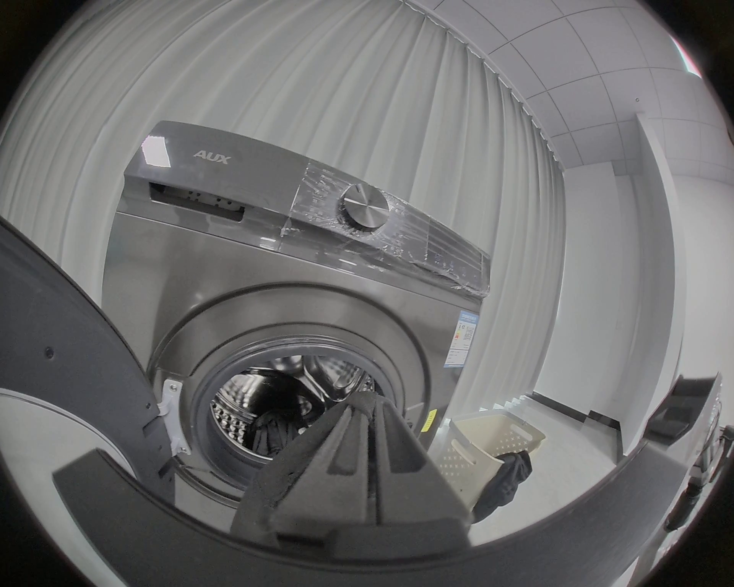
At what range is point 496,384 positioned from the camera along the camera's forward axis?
4.024 feet

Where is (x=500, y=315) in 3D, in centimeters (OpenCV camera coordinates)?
(84.3, 14.3, 109.7)

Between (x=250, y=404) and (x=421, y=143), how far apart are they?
1161mm

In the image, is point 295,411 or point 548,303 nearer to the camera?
point 295,411

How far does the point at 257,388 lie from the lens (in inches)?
19.65

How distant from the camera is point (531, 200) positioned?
117.8cm

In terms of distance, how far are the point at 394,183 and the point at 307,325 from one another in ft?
2.35

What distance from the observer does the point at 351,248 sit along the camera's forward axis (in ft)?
0.76

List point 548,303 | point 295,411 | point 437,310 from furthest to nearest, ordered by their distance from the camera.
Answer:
point 548,303, point 295,411, point 437,310

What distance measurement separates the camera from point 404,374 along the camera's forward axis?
0.31 meters

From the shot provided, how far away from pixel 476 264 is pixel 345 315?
26.0 cm

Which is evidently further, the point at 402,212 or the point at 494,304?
the point at 494,304

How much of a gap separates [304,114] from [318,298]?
76.4 centimetres

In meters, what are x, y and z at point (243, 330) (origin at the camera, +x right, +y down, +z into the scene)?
(-0.142, 0.044, 0.206)

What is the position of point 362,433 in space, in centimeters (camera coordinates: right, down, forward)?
(-0.1, 5.0, 6.1)

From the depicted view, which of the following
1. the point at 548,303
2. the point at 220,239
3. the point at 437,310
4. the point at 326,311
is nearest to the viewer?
the point at 220,239

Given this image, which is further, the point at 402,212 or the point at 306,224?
the point at 402,212

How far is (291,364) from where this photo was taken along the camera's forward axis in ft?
1.65

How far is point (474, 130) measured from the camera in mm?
854

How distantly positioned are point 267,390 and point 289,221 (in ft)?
1.73

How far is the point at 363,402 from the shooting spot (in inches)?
3.06

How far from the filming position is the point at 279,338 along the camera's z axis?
0.22 metres

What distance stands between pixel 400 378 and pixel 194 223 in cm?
35.1
